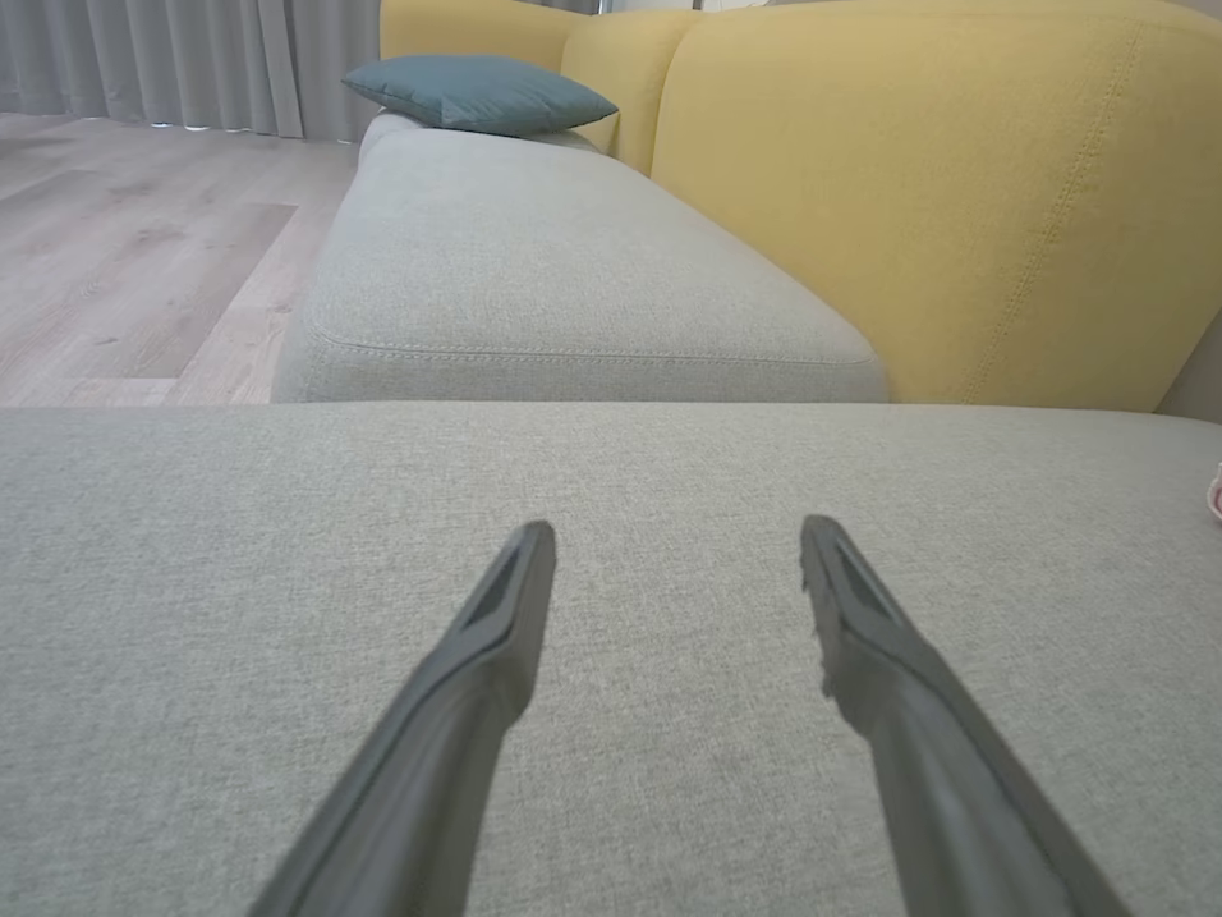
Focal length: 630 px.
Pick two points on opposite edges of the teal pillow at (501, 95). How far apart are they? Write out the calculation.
True span: about 64.7 cm
Edge pixels: (345, 77), (616, 109)
Span in pixels = sqrt((616 - 345)^2 + (109 - 77)^2) = 273 px
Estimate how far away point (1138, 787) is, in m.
0.182
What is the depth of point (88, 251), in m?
1.357
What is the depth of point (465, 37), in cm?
222.0
